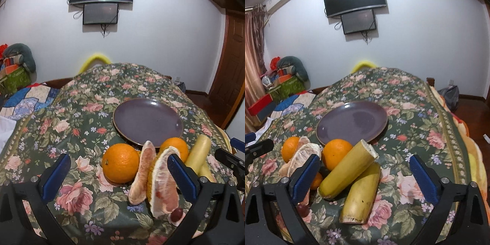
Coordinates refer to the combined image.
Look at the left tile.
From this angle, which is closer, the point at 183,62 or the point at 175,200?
the point at 175,200

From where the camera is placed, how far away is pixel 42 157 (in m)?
0.188

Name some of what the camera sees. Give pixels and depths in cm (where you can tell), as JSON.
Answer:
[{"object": "small red fruit", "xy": [176, 214]}, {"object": "purple plate", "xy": [148, 120], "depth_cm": 32.3}, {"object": "large orange", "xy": [120, 163], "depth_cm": 16.3}]

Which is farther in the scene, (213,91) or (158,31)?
(213,91)

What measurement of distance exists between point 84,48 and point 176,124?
4.557 feet

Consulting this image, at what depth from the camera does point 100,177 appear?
185mm

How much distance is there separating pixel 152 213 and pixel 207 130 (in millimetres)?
347

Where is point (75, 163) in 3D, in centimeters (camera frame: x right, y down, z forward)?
(-8.7, 7.7, 19.6)

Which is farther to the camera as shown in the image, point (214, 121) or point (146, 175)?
point (214, 121)

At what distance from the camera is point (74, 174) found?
0.178 metres

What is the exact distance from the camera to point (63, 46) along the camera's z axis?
106.6 centimetres

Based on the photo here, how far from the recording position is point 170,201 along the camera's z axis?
0.136m

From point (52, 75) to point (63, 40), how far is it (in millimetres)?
497

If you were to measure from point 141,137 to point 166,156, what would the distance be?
11.1 centimetres

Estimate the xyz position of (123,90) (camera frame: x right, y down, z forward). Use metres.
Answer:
(0.003, -0.136, 0.483)

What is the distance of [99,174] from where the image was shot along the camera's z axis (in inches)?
7.45

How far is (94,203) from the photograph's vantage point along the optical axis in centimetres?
14.3

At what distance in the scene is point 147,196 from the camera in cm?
15.0
